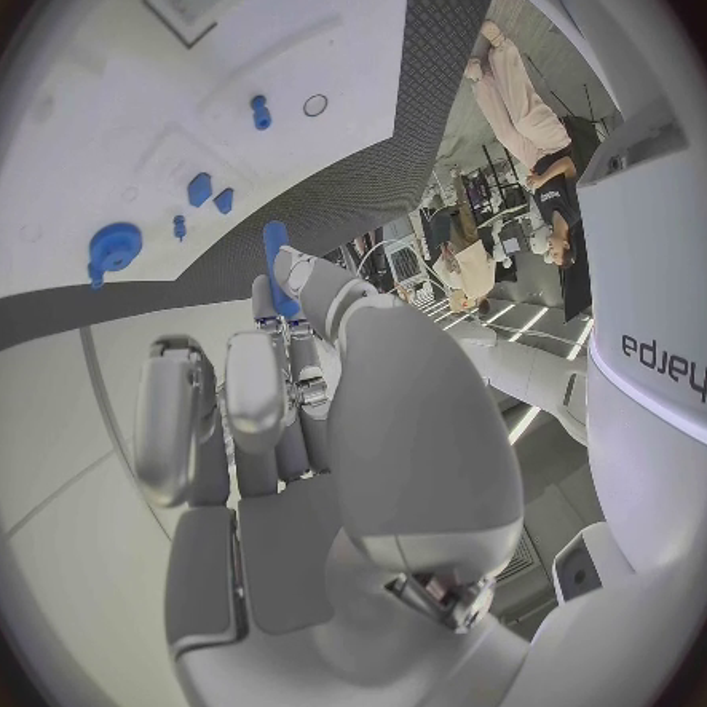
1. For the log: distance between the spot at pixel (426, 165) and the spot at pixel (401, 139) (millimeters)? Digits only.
126
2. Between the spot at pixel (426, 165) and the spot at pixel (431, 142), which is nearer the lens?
spot at pixel (431, 142)
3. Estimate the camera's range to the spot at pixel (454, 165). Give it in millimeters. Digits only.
1727
